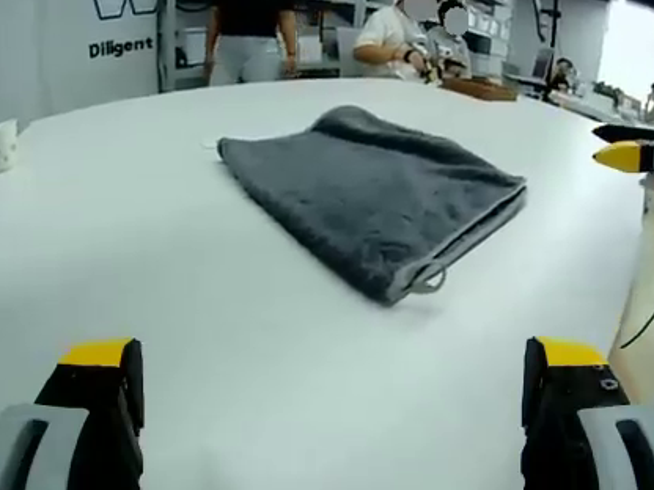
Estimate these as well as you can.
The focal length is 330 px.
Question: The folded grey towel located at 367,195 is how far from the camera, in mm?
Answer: 374 mm, roughly.

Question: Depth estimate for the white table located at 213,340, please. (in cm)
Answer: 21.1 cm.

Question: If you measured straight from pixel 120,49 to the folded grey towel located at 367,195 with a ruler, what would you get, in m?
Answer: They're about 2.586 m apart.

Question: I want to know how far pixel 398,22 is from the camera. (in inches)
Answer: Roughly 57.9 in.

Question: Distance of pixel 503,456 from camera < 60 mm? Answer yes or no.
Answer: No.

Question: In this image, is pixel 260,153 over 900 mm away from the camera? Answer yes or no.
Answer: No.

